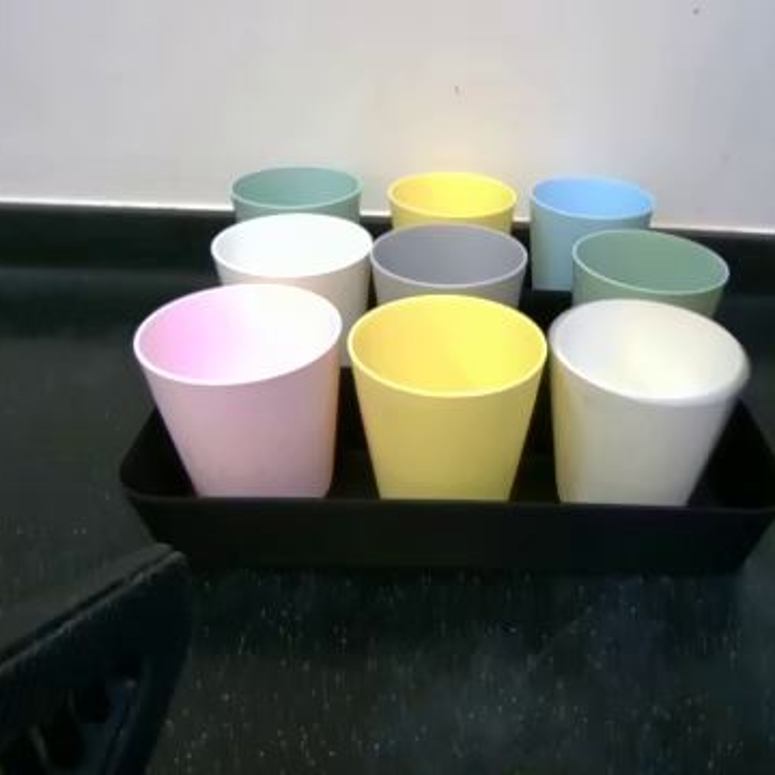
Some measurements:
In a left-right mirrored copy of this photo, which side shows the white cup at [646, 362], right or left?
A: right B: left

B: left

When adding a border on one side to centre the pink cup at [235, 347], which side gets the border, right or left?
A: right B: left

B: left

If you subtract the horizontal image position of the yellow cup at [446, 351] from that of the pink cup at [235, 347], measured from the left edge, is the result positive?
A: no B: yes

A: no

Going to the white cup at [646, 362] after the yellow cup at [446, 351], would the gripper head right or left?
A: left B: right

B: right

